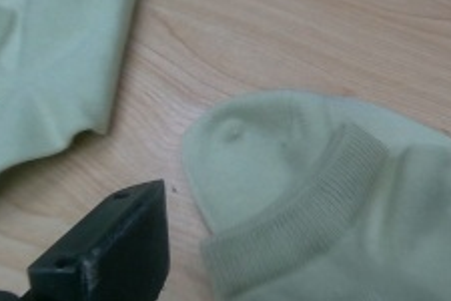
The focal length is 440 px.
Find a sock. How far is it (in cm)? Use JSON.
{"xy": [19, 11], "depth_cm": 18.4}
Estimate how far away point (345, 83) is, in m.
0.169
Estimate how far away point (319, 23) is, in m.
0.185
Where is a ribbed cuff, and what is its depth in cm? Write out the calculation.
Pixel: (261, 247)
Opposite edges: (215, 288), (382, 147)
Size in pixels = √((382 - 215)² + (288 - 147)²) = 219 px
Physical size ≈ 7.0 cm
Depth = focal length × physical size / size in pixels = 440 × 7.0 / 219 = 14.1 cm
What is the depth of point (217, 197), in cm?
14.7
